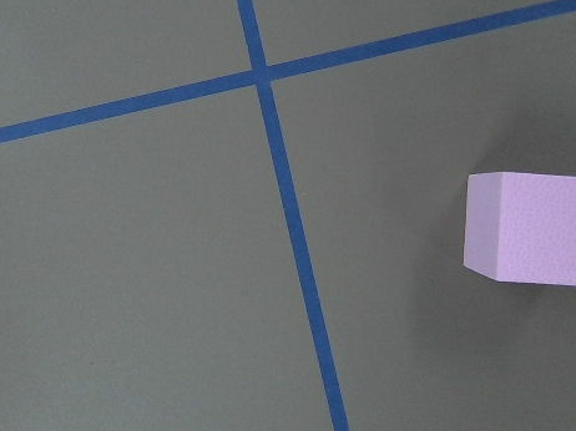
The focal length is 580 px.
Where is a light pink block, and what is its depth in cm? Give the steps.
Location: (539, 229)
Endpoints: (533, 282), (540, 174)
Apparent size = sqrt((540 - 533)**2 + (282 - 174)**2) = 108 px
True size ~ 6.0 cm
Depth = focal length * true size / apparent size = 580 * 6.0 / 108 = 32.2 cm
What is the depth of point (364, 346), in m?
0.385
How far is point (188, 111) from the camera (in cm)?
38.6
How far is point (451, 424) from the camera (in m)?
0.385
